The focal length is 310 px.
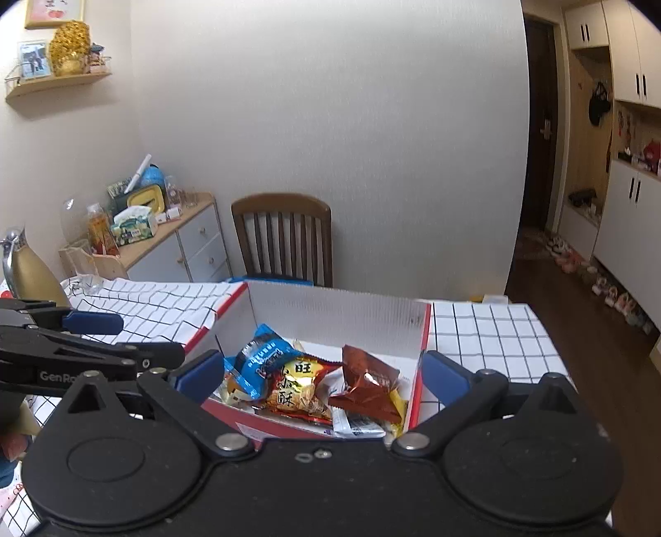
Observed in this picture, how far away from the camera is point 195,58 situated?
3.013 feet

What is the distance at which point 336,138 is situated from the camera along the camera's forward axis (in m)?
1.045

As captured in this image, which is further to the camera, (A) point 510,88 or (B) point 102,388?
(A) point 510,88

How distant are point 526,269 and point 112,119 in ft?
9.003

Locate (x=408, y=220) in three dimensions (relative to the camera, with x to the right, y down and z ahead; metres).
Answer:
(0.334, -0.243, 1.167)

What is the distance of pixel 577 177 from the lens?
1991 millimetres

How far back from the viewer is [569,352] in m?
1.268

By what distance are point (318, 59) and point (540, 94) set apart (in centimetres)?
236.7

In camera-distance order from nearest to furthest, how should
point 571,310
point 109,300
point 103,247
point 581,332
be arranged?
point 109,300 → point 103,247 → point 581,332 → point 571,310

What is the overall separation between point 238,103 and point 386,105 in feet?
1.833

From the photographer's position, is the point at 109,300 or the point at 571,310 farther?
the point at 571,310

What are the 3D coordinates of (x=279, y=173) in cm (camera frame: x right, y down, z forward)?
(-17.4, -42.7, 114.8)

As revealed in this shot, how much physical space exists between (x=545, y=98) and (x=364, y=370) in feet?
10.013

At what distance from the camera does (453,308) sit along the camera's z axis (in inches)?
21.00

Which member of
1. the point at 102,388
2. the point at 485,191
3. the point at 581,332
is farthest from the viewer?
the point at 581,332

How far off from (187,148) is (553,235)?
294.0 cm

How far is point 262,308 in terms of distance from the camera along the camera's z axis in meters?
0.486

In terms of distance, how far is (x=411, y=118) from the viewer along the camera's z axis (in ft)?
3.137

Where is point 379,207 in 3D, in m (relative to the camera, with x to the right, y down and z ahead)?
(0.216, -0.291, 1.161)

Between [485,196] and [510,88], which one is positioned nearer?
[510,88]

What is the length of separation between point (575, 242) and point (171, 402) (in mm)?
2980

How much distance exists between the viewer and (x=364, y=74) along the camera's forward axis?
89.7 centimetres

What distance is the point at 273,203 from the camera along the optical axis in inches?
45.98
